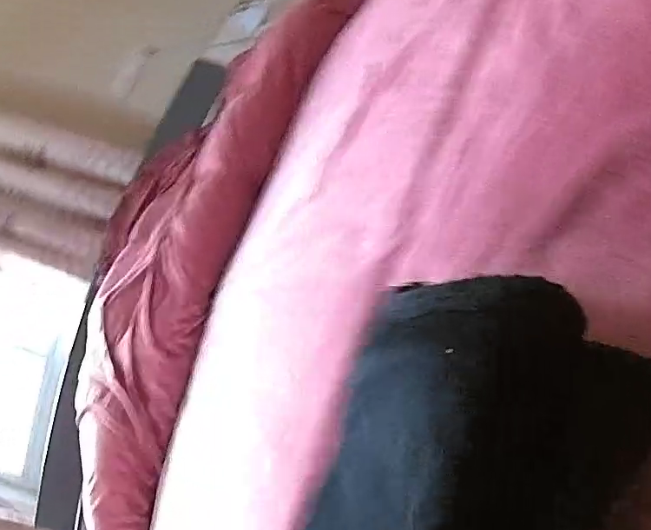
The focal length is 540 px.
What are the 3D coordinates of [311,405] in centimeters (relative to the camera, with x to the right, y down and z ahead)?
(-1.0, 8.7, 32.7)

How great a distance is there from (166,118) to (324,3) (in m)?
0.90

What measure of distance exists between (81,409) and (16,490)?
1003 millimetres

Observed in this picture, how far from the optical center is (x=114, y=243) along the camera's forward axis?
1824 millimetres

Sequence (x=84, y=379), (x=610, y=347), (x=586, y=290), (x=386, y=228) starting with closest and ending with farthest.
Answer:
1. (x=610, y=347)
2. (x=586, y=290)
3. (x=386, y=228)
4. (x=84, y=379)

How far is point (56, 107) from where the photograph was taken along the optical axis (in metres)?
1.96

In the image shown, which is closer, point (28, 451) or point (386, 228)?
point (386, 228)

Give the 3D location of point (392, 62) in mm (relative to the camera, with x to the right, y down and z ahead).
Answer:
(60, -218, 543)

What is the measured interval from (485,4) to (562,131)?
0.23 meters

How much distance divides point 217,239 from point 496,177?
3.325 ft

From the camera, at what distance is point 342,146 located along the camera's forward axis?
559mm

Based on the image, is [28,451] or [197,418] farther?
[28,451]

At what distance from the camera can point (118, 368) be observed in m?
1.22

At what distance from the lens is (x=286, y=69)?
1260mm

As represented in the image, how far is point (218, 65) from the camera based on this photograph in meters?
2.04

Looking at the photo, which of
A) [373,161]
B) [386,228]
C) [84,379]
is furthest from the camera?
[84,379]

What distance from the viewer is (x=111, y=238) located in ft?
6.07

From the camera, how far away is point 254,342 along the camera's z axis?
58.6 cm

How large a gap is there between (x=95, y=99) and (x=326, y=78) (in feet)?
4.71

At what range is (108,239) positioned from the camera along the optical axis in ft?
6.12

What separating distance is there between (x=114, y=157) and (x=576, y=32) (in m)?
1.98

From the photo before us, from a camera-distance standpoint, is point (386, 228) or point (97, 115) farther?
point (97, 115)

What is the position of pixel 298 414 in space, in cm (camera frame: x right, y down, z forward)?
(-1.9, 9.8, 34.8)
